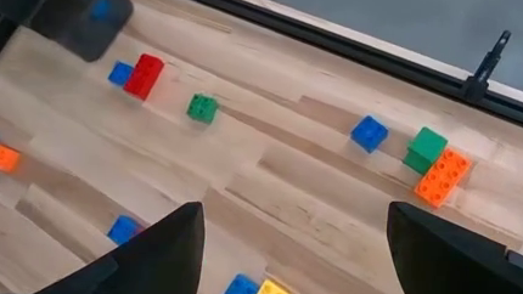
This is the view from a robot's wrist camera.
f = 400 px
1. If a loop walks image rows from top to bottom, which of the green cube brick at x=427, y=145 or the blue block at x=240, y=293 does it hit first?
the green cube brick
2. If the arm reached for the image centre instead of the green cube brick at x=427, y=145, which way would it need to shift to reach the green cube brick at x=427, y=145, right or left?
right
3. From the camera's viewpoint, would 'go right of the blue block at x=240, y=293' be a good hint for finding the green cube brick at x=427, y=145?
yes
